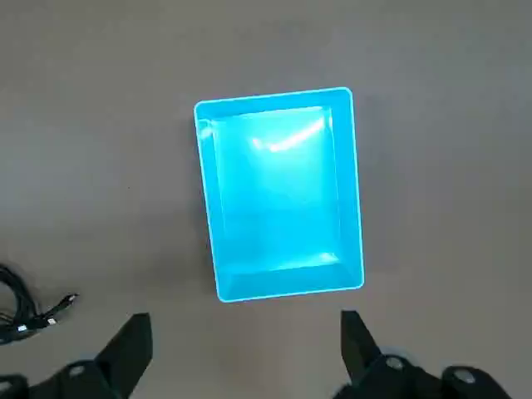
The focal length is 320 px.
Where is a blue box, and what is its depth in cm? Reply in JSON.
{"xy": [278, 190], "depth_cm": 60.2}
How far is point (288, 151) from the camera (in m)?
0.59
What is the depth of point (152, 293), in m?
0.62
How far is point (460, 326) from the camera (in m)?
0.64
